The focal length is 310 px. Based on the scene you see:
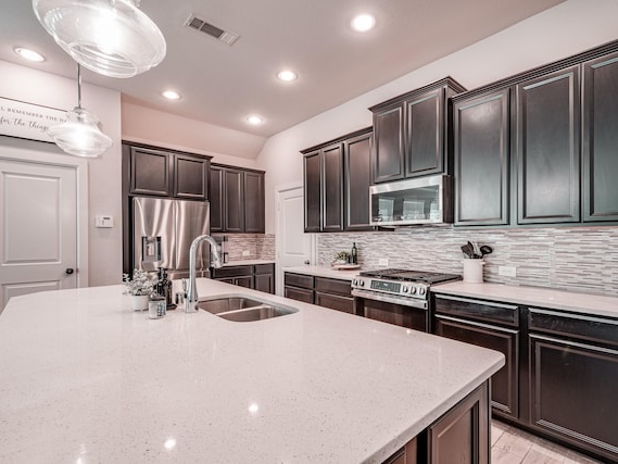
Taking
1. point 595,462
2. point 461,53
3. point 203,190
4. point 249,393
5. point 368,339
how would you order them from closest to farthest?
point 249,393
point 368,339
point 595,462
point 461,53
point 203,190

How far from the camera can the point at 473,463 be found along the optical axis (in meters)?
1.00

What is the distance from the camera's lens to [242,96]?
3.87 metres

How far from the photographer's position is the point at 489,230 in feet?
8.68

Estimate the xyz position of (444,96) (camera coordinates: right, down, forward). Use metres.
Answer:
(1.18, -1.17, 2.63)

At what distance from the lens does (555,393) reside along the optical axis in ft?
6.05

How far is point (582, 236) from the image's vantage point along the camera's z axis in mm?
2184

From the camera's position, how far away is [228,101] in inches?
158

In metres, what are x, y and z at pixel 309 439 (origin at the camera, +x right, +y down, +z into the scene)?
(0.00, 0.43, 0.64)

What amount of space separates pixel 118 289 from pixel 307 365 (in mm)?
2042

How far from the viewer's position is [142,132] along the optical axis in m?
4.38

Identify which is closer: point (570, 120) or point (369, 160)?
point (570, 120)

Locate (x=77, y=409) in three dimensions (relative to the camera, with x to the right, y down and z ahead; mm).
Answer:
(-571, 438, 775)

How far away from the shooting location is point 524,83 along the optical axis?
7.27 feet

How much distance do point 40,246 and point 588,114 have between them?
4.97 meters

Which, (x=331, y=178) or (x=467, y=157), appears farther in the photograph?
(x=331, y=178)

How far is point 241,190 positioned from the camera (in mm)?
5204

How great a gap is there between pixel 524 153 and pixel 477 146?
1.15 ft

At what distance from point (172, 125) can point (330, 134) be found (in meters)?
2.31

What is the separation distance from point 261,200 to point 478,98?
3.75 m

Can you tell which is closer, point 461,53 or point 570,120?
point 570,120

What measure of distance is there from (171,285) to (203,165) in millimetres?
3168

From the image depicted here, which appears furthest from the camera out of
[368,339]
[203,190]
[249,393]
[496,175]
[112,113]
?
[203,190]
